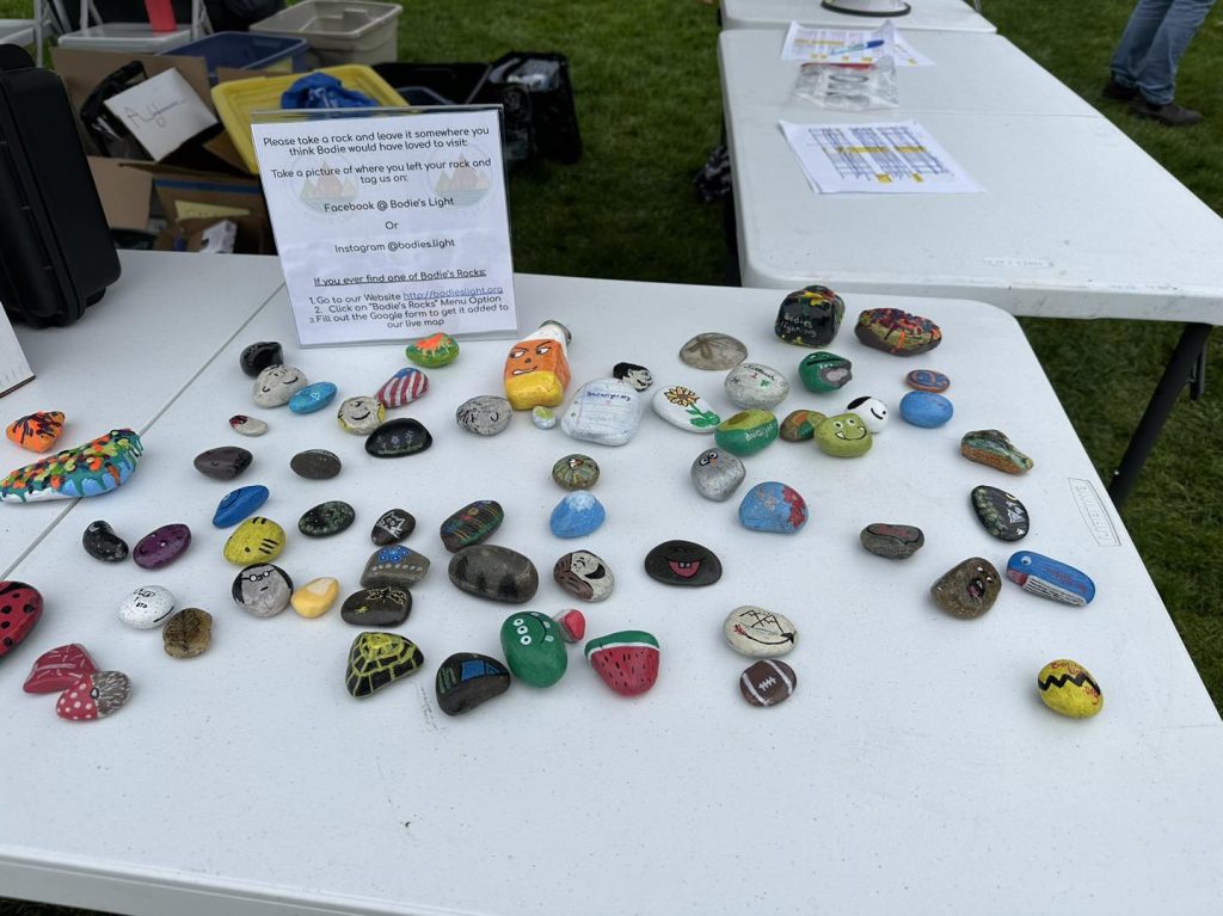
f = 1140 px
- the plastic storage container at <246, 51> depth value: 3028 mm
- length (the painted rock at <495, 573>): 76 mm
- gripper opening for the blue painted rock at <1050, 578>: 33 mm
